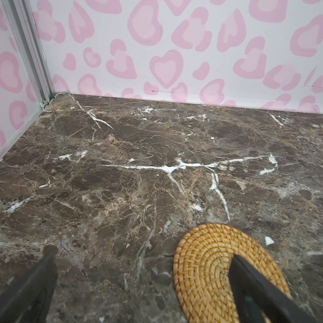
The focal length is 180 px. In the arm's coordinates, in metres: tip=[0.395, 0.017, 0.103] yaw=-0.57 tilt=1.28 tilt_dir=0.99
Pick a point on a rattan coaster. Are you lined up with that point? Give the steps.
Rattan coaster: pixel (205, 260)
Going straight down, the gripper lands at: (136, 307)
Gap right in the image ~ 0.069 m
Gap up in the image ~ 0.035 m
Image right, in the arm's axes = (cos(yaw), sin(yaw)) = (cos(-0.57), sin(-0.57)) = (0.842, -0.540)
Image up, in the arm's axes = (-sin(yaw), cos(yaw)) = (0.540, 0.842)
Move = gap right * image right + gap up * image up = 0.069 * (0.842, -0.540) + 0.035 * (0.540, 0.842) = (0.077, -0.008) m
New position = tip + move = (0.395, 0.017) + (0.077, -0.008) = (0.472, 0.009) m
Length of the move = sqrt(0.077**2 + (-0.008)**2) = 0.077 m
Lined up (within 0.02 m)? 0.077 >= 0.02, so no
